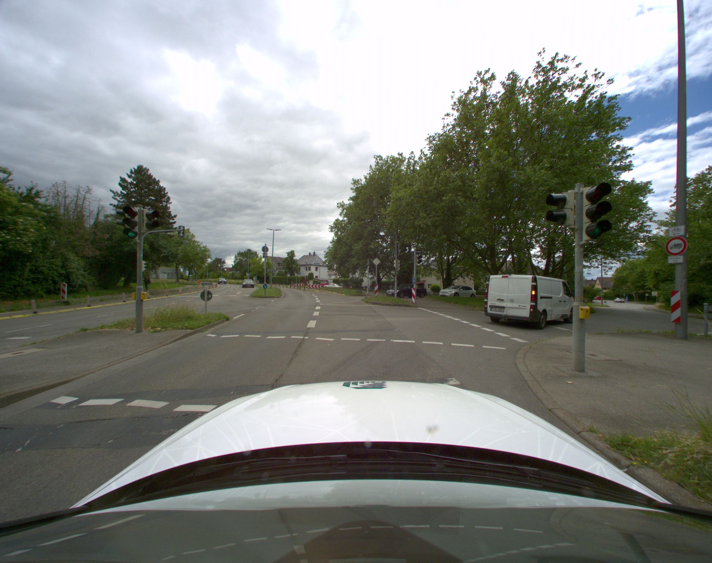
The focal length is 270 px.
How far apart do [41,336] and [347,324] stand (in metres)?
8.72

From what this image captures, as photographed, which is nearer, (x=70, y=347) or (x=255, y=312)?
(x=70, y=347)

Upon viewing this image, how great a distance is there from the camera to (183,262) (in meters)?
64.2

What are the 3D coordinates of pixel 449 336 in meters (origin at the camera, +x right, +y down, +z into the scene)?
(2.43, 1.53, 7.31)

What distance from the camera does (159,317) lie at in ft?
27.4

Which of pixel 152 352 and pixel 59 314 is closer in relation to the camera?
pixel 152 352

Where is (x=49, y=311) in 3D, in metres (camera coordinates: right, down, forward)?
(-16.80, 1.70, 14.34)

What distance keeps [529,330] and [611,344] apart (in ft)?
8.34

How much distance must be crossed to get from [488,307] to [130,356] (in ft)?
35.3

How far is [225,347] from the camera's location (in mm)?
6196

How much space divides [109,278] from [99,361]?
104ft

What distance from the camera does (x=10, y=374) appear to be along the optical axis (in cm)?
437

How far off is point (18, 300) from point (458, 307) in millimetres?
28053

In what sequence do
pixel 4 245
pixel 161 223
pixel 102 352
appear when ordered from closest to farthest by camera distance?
1. pixel 102 352
2. pixel 4 245
3. pixel 161 223

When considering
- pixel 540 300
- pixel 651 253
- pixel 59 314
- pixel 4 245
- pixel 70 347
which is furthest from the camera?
pixel 651 253

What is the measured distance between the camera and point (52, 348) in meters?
6.05

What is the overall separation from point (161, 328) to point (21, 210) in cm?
1673

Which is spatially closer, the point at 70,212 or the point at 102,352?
the point at 102,352

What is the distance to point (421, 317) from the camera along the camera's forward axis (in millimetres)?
11084

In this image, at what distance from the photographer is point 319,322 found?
9.90m

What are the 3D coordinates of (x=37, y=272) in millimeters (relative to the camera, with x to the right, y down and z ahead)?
(-21664, -518, 17827)

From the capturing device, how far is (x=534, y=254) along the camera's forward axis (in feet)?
124

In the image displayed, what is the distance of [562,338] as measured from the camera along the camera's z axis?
25.2ft
